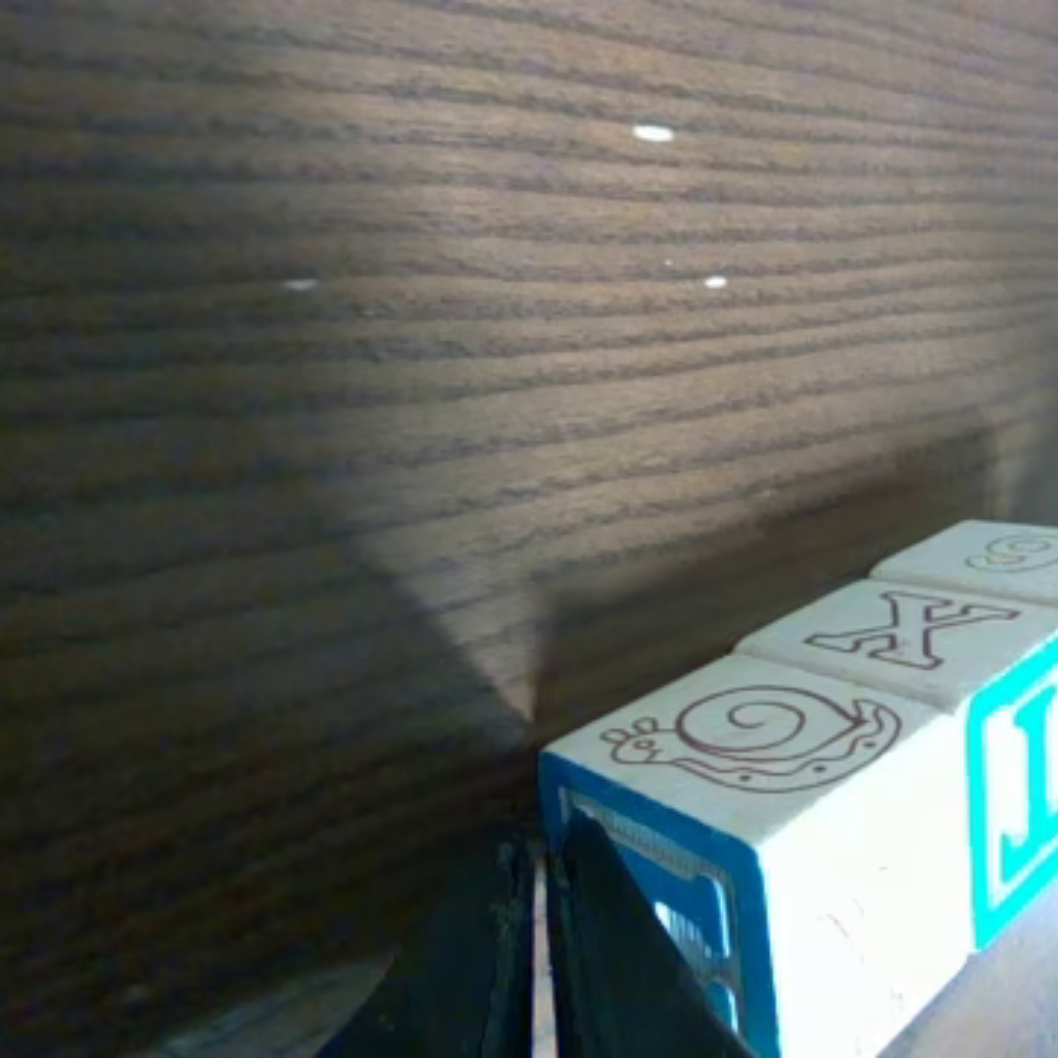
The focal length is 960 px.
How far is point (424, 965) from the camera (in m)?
0.064
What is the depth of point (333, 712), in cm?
8.4
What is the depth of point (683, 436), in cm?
10.8
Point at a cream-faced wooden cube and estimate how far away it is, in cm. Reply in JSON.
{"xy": [765, 780], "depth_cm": 8.5}
